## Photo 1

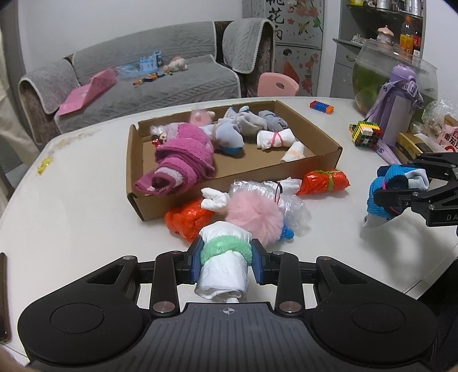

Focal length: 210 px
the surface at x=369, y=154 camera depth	38.9 centimeters
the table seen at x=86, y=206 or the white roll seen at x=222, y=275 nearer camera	the white roll
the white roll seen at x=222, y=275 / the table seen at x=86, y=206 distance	29.2 centimeters
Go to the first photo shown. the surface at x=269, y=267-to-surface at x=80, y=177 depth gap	25.1 centimeters
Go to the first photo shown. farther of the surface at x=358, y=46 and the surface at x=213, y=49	the surface at x=213, y=49
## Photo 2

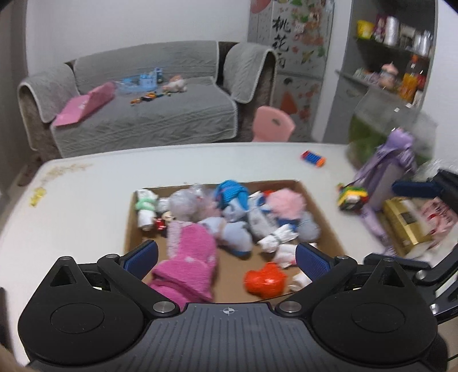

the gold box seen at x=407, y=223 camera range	32.9 centimeters
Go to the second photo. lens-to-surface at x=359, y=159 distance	56.9 centimeters
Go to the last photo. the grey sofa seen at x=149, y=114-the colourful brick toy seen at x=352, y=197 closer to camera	the colourful brick toy
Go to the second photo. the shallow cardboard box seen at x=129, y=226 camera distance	30.7 centimeters
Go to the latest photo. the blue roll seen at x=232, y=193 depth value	33.5 centimeters
